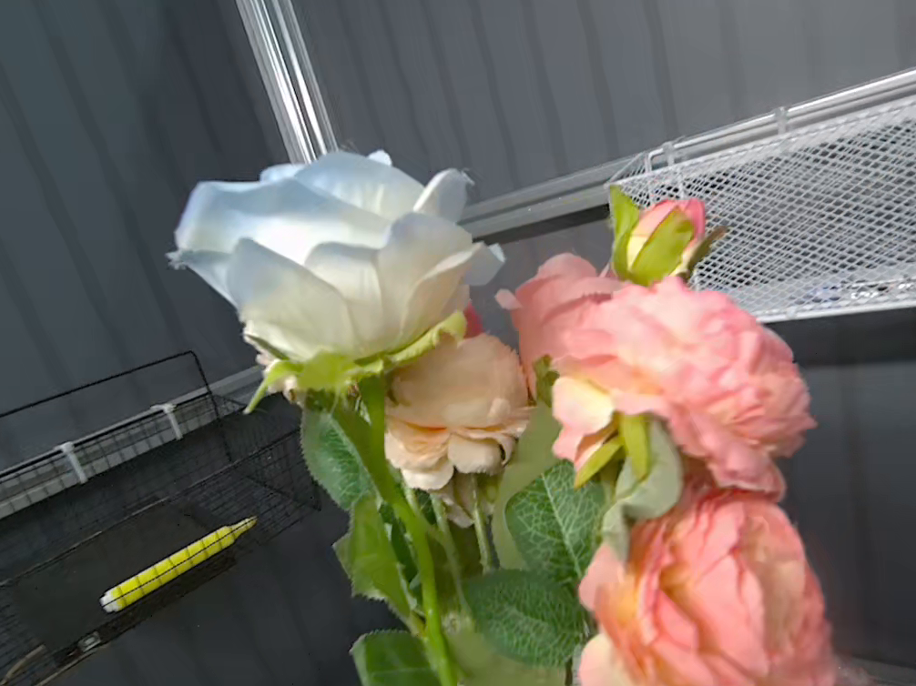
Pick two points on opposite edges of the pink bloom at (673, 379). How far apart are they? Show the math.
Real size ≈ 7.0 cm
Endpoints: (554, 361), (807, 400)
Size in the image = √((807 − 554)² + (400 − 361)²) = 256 px
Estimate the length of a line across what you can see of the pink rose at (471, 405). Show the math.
Real size ≈ 4.4 cm
Endpoints: (385, 434), (526, 388)
Size in the image = √((526 − 385)² + (434 − 388)²) = 148 px
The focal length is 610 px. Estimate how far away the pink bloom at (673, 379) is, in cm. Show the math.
Depth = focal length × real size / size in the image = 610 × 7.0 / 256 = 16.7 cm
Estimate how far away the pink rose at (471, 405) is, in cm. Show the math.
Depth = focal length × real size / size in the image = 610 × 4.4 / 148 = 18.1 cm
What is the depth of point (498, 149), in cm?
62.2
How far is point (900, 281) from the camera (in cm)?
36.7
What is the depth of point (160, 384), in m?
0.618
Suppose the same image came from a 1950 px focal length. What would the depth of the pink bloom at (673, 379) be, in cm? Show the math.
Depth = focal length × real size / size in the image = 1950 × 7.0 / 256 = 53.3 cm
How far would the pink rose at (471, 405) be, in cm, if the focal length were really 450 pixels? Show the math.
Depth = focal length × real size / size in the image = 450 × 4.4 / 148 = 13.4 cm
